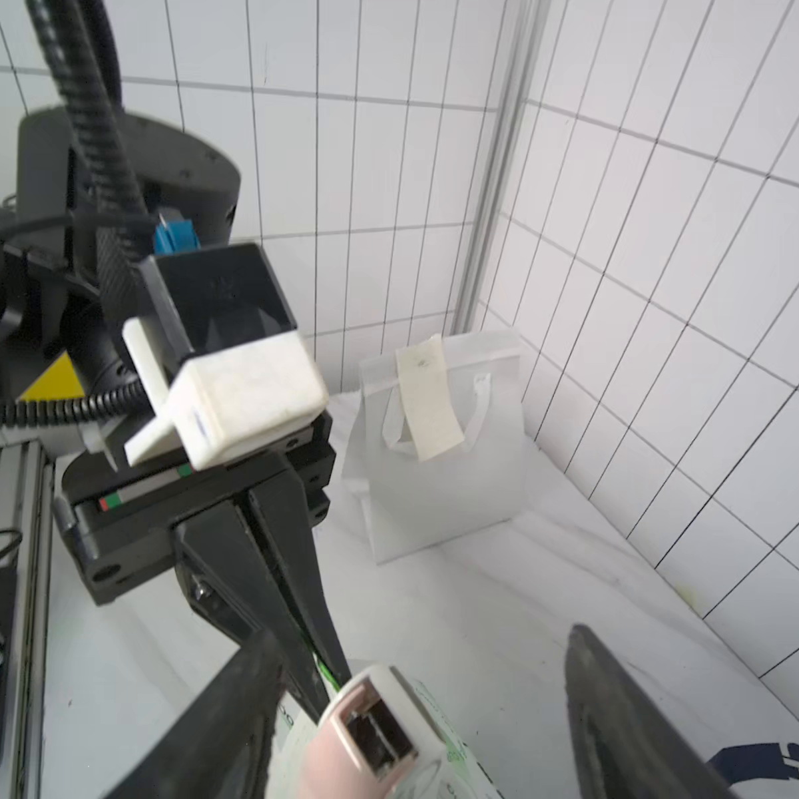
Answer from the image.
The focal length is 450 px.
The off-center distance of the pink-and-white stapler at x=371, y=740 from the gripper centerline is 0.5 in left.
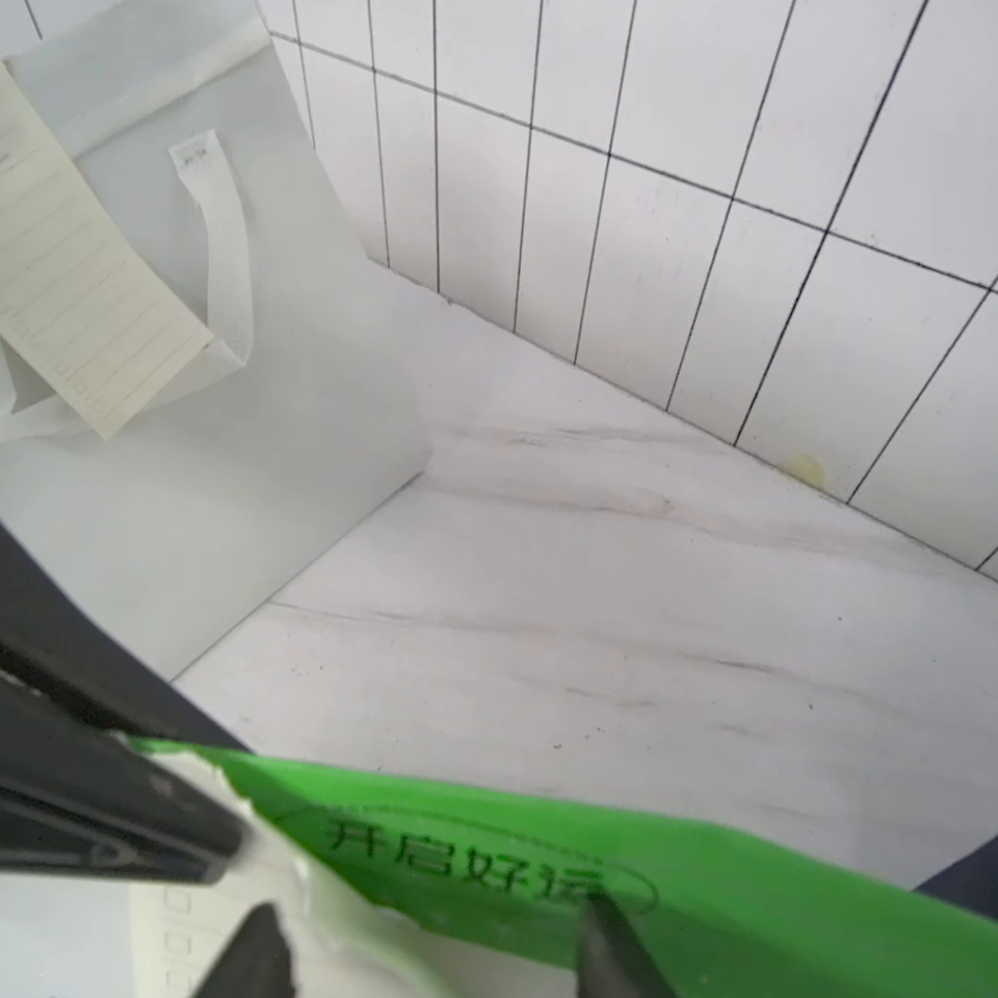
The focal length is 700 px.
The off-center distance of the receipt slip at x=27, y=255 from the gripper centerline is 6.6 in left.
